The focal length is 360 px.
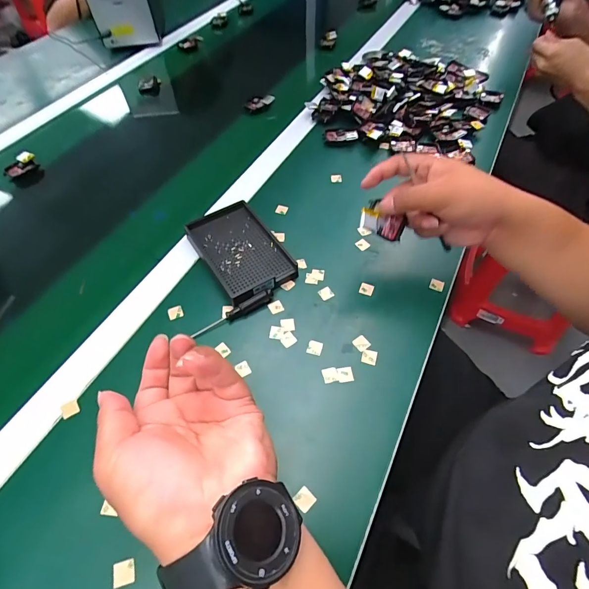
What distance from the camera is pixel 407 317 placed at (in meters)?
0.421

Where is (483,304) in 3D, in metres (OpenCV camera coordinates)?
(0.604, 0.031, 1.156)

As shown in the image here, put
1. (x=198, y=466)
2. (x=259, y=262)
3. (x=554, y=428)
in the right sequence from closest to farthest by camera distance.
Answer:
(x=198, y=466) < (x=554, y=428) < (x=259, y=262)

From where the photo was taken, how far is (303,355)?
1.273 ft

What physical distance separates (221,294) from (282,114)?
453 millimetres

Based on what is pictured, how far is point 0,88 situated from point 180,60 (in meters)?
0.411

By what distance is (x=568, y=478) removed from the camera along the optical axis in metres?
0.207

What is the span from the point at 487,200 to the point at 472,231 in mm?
35

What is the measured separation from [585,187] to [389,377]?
26.81 inches

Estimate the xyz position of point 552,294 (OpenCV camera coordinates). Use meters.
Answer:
(0.277, 0.000, 0.387)

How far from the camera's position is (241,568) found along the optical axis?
160mm

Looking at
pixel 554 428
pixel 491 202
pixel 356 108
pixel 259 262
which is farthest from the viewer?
pixel 356 108

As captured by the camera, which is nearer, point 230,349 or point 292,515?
point 292,515

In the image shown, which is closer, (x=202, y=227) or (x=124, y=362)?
(x=124, y=362)

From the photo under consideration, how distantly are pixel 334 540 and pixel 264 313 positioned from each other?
227mm

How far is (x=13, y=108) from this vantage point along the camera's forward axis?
2.324ft

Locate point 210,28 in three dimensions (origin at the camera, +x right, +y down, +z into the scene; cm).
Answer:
(-22.2, -69.7, 94.8)

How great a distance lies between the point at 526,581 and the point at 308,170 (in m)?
0.513

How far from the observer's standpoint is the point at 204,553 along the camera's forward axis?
164 millimetres

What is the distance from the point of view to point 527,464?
25.0cm

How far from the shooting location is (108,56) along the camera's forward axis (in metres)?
0.866

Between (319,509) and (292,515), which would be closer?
(292,515)

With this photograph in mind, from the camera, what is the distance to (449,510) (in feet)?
0.967
